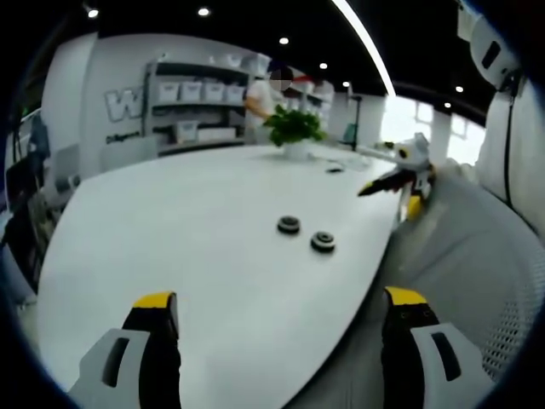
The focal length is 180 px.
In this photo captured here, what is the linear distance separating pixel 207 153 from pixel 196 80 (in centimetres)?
204.9

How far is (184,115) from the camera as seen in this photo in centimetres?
223.0

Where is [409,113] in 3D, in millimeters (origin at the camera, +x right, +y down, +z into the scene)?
(3584, -2572, 3421)

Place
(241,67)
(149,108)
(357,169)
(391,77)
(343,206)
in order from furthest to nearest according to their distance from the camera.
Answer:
(391,77)
(241,67)
(149,108)
(357,169)
(343,206)

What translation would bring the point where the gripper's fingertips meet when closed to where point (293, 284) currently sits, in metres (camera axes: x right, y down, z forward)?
(0.018, 0.040, 0.107)

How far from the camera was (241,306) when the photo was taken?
185 mm

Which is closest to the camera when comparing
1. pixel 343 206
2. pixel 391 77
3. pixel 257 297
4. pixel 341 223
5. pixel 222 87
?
pixel 257 297

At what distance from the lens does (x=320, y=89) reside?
3.71 meters

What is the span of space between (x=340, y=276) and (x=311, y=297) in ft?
0.20

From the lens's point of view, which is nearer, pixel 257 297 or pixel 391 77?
pixel 257 297

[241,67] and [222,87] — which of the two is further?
[241,67]

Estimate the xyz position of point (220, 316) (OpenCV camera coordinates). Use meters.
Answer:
(-0.062, 0.119, 0.168)

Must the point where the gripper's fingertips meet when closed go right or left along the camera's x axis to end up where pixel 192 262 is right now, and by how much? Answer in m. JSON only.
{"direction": "left", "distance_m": 0.128}

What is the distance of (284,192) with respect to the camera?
521 millimetres

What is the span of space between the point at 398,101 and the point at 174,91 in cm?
522.9

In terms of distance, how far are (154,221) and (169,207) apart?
69mm

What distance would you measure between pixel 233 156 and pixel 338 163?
0.63 metres

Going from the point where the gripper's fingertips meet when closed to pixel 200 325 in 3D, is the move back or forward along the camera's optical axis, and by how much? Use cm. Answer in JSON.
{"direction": "forward", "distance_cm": 3.6}

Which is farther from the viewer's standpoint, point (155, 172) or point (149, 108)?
point (149, 108)

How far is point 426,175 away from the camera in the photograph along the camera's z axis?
0.28m

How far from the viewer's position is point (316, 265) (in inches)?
10.16

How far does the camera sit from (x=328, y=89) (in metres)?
3.93

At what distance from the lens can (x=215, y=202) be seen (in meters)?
0.42

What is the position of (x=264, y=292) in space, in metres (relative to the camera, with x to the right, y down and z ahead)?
(-0.015, 0.104, 0.207)

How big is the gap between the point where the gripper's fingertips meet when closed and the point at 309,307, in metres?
0.10

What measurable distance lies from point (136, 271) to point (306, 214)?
1.157 feet

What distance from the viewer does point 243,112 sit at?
112.83 inches
